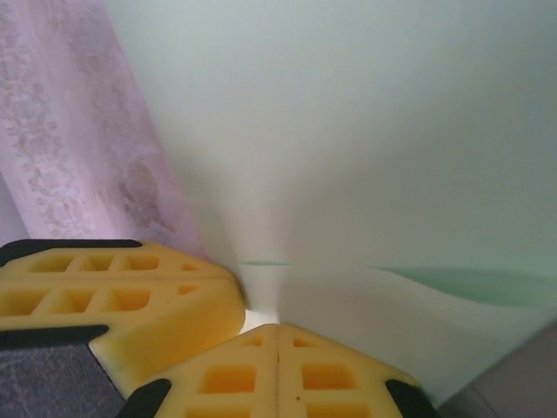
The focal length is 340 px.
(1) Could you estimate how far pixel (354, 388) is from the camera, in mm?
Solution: Approximately 64 mm
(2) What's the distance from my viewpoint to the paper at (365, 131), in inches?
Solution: Approximately 2.2 in
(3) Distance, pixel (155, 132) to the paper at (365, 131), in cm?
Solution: Approximately 7.4 cm
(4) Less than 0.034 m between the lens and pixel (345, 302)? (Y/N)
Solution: N
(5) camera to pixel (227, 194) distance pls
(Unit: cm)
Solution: Approximately 8.9 cm
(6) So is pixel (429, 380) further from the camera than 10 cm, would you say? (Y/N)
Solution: N
